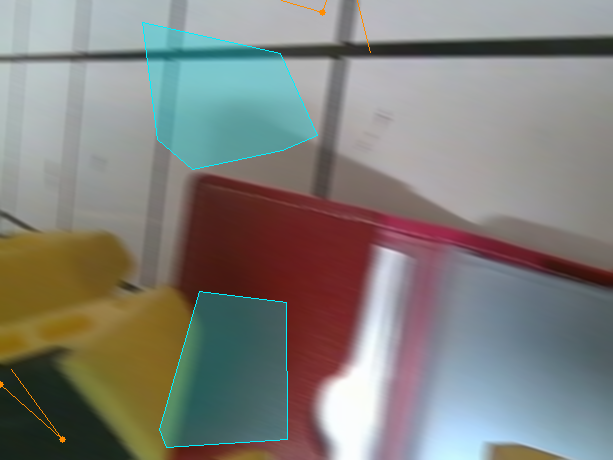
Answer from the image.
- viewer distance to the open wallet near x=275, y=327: 154 mm
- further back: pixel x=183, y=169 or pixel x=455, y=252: pixel x=183, y=169
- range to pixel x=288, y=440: 156 mm
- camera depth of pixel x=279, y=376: 155 mm
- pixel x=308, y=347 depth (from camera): 151 mm
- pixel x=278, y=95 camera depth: 198 mm
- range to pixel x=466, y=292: 135 mm
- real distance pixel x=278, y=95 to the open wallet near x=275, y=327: 80 mm
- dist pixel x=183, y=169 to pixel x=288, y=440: 124 mm
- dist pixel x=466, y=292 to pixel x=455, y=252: 10 mm
